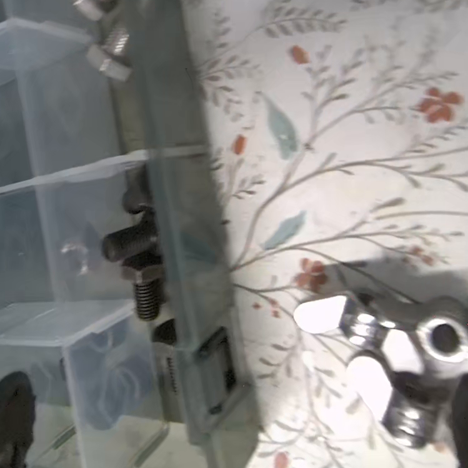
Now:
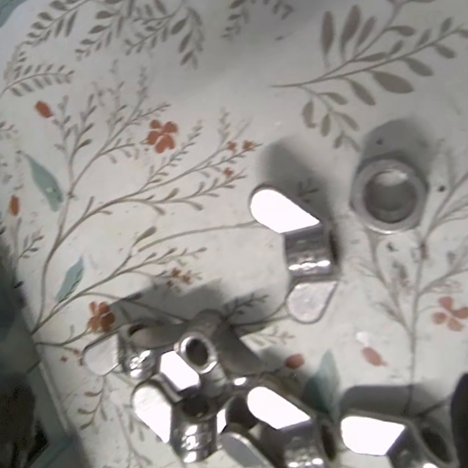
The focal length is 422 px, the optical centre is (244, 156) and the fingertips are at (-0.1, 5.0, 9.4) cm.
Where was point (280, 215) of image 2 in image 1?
out of view
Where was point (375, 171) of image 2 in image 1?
out of view
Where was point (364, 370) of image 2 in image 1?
out of view
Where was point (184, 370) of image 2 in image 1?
[406, 353]
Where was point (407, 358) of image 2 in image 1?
out of view
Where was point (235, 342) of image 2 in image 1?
out of view
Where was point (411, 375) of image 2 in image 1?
out of view
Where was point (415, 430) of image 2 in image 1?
out of view
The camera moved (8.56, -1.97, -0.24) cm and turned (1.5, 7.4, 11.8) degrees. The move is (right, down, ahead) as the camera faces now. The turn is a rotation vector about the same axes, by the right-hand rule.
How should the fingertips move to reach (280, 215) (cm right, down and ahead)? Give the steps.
In image 1: out of view, so can't triangulate
Depth by eye: about 15.1 cm
Right of the camera = (x - centre x) * depth / focal length = (280 - 244) * 15.1 / 422 = 1.3 cm
Down from the camera = (y - centre y) * depth / focal length = (215 - 156) * 15.1 / 422 = 2.1 cm
Offset = (right, down, depth) - fingertips = (1.3, 2.1, 15.1) - (-0.1, 5.0, 9.4) = (1.4, -2.9, 5.7) cm
Would the fingertips close on that exact spot? no
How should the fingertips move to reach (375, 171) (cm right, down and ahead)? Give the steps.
In image 1: out of view, so can't triangulate
Depth by eye: about 14.0 cm
Right of the camera = (x - centre x) * depth / focal length = (375 - 244) * 14.0 / 422 = 4.3 cm
Down from the camera = (y - centre y) * depth / focal length = (171 - 156) * 14.0 / 422 = 0.5 cm
Offset = (right, down, depth) - fingertips = (4.3, 0.5, 14.0) - (-0.1, 5.0, 9.4) = (4.4, -4.5, 4.6) cm
Would the fingertips close on that exact spot? no
